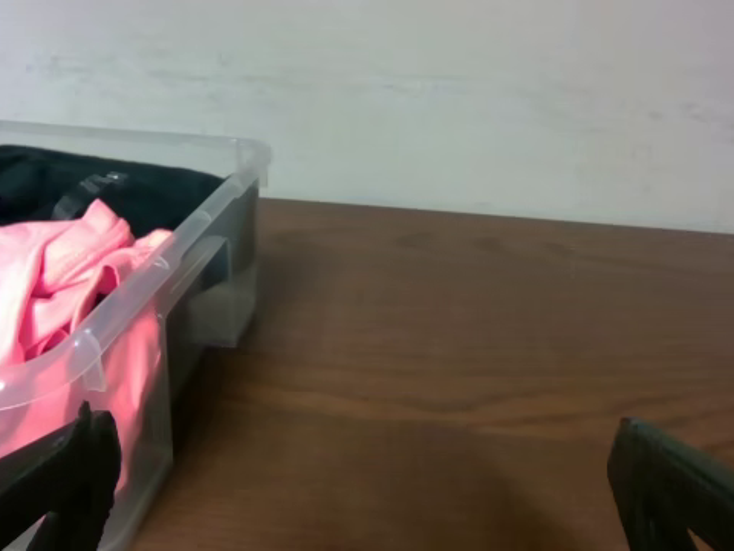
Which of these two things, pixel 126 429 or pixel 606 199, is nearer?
pixel 126 429

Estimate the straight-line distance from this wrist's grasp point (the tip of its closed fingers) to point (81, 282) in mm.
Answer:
183

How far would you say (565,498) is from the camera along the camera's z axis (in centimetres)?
28.0

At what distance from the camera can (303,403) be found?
33.3cm

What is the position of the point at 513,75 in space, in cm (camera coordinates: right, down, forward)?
(16.0, -21.8, 54.1)

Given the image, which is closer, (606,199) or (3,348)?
(3,348)

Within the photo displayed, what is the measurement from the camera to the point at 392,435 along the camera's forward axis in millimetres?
313

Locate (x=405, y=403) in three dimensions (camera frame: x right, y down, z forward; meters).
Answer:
(0.027, 0.087, 0.337)

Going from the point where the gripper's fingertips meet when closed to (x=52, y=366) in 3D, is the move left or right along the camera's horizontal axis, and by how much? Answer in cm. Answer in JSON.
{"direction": "left", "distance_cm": 10.4}

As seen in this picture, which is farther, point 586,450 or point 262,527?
point 586,450

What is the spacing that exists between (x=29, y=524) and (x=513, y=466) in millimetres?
276

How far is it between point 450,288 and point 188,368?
0.242 m

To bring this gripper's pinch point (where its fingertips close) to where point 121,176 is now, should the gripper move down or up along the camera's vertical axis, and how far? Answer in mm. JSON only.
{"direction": "up", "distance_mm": 101}

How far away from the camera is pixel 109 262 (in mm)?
225

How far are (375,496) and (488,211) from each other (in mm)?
425

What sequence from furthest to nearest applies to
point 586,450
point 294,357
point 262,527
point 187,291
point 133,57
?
point 133,57 > point 294,357 > point 586,450 > point 187,291 > point 262,527

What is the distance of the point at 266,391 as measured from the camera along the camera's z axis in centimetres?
34.1

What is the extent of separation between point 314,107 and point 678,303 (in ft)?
1.410

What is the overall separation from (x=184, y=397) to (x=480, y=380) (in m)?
0.207

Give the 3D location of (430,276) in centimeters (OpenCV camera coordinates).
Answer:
(6.2, 0.1, 48.3)

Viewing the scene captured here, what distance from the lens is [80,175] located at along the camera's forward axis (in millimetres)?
318

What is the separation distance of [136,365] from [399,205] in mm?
446

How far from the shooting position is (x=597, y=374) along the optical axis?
37.1 cm

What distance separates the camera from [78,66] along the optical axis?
57.2 centimetres

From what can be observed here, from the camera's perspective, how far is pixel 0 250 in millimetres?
235

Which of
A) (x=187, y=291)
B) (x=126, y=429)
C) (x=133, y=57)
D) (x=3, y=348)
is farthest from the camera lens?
(x=133, y=57)

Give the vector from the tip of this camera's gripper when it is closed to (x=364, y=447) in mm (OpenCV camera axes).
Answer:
(0, 71, 209)
